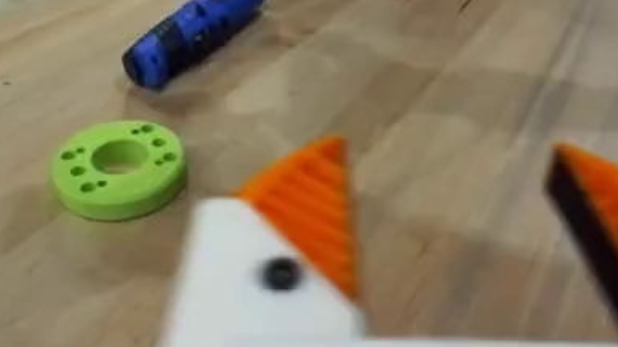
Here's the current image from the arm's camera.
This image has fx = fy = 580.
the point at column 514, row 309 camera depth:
35.0 cm
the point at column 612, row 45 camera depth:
61.0 cm
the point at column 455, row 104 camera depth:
50.9 cm
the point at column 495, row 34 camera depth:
61.4 cm
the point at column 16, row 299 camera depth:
33.5 cm
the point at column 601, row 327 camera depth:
34.4 cm
